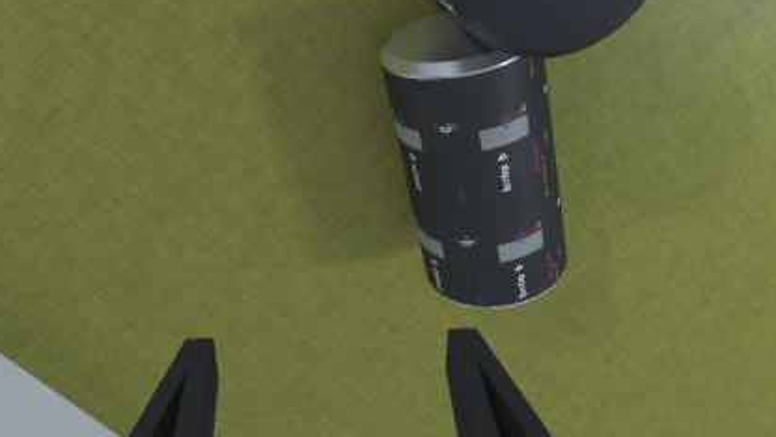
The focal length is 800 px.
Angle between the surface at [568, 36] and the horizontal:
1 degree
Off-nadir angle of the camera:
33 degrees
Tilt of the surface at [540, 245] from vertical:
66 degrees
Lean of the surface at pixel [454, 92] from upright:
68 degrees
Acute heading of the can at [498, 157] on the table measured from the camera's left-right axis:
79 degrees
